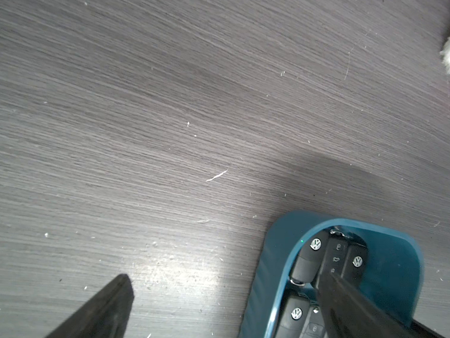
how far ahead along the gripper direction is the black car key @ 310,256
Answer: 9.4 cm from the fingertips.
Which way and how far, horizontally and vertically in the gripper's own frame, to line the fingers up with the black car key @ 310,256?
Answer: The gripper should go 9.7 cm right and 8.7 cm down.
